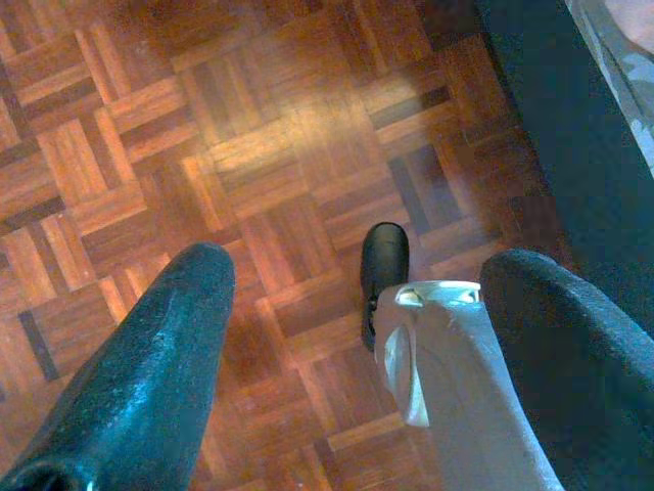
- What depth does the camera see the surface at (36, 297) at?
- 0.677 m
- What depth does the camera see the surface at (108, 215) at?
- 0.666 m
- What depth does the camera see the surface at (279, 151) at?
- 0.648 m
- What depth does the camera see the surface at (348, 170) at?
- 0.646 m
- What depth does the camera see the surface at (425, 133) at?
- 0.639 m
